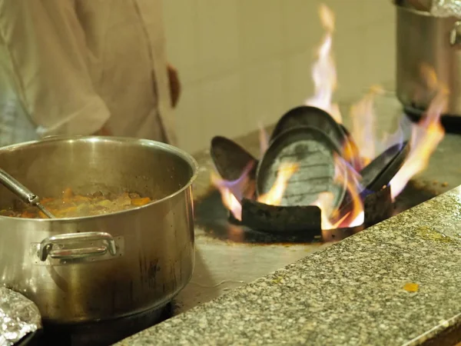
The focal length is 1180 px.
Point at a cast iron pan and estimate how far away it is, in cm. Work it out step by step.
Location: (309, 168)
Opposite edges: (264, 154), (345, 181)
Size in the image = sqrt((345 - 264)^2 + (181 - 154)^2) = 85 px
Physical size ≈ 16.9 cm
Distance from the camera = focal length * physical size / size in the image = 1180 * 16.9 / 85 = 234.6 cm
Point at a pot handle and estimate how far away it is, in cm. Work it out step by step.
Location: (74, 252)
Opposite edges: (37, 251), (114, 243)
Size in the image = sqrt((114 - 37)^2 + (251 - 243)^2) = 77 px
Physical size ≈ 11.3 cm
Distance from the camera = focal length * physical size / size in the image = 1180 * 11.3 / 77 = 173.2 cm
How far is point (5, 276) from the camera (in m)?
1.753
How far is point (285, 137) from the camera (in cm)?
237.7
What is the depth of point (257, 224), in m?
2.183
